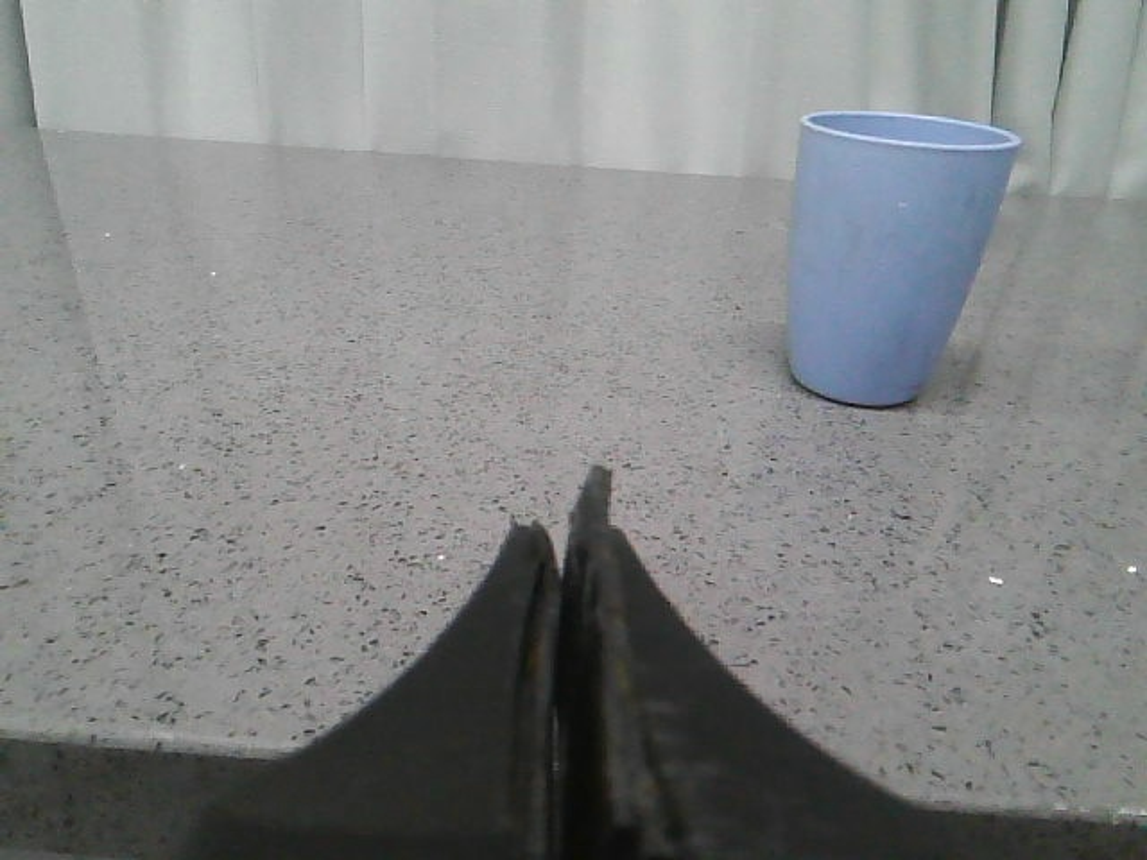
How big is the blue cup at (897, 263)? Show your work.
Physical size ≈ 12.0 cm
Endpoints: (882, 405), (913, 115)
Size in the image = √((913 − 882)² + (405 − 115)²) = 292 px
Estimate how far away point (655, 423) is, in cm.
33.5
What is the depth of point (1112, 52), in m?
0.71
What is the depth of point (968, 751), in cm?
19.9
